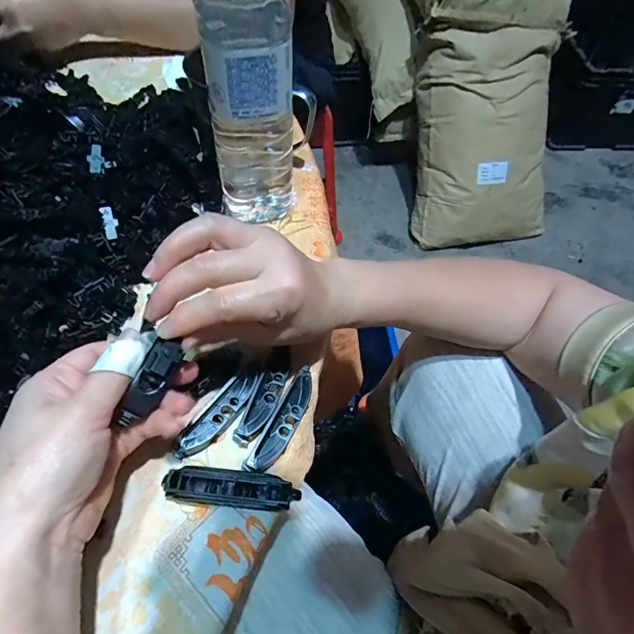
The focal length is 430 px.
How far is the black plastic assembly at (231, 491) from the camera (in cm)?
26.2
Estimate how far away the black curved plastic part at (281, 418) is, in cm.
28.8
